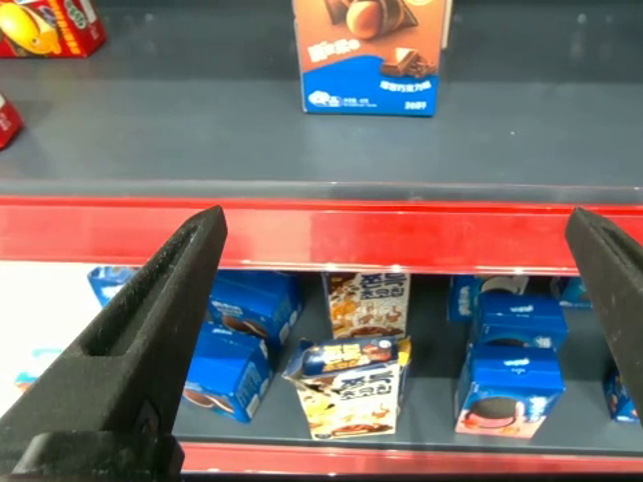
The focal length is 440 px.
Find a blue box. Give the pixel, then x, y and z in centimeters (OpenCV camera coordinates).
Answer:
(373, 54), at (3.0, -10.7, 25.0)

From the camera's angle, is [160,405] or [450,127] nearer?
[160,405]

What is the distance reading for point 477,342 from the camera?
18.65 inches

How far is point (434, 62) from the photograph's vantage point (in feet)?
0.814

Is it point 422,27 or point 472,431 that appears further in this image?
point 472,431

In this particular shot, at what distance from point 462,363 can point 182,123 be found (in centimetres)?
45.5

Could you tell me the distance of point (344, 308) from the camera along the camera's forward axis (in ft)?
1.765

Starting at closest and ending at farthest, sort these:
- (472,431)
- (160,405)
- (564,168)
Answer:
(160,405)
(564,168)
(472,431)

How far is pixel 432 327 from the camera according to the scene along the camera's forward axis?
597mm

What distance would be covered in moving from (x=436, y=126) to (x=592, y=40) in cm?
19.1

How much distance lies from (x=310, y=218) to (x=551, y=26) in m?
0.298

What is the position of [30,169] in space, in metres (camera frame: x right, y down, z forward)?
(-0.160, -0.040, 0.256)

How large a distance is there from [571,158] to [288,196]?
16.0 centimetres

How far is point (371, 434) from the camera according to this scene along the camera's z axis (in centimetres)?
50.5

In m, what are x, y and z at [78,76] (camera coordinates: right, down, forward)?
(-0.176, -0.120, 0.335)

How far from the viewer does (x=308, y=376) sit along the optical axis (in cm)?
42.1

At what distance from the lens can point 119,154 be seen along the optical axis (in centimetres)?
26.3

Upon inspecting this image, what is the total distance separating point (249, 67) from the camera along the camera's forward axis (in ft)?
1.090
